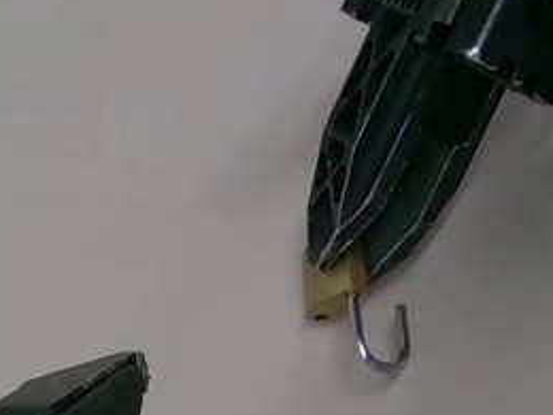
Prompt: What distance is pixel [441, 286] from the camera at?
Response: It's 9.8 in away.

Prompt: quick q: pixel [481, 290] under 7 in from the cam?
Response: No

Prompt: How much distance lies between pixel [243, 216] and pixel [549, 286], point to point?
Response: Straight line: 3.9 in.

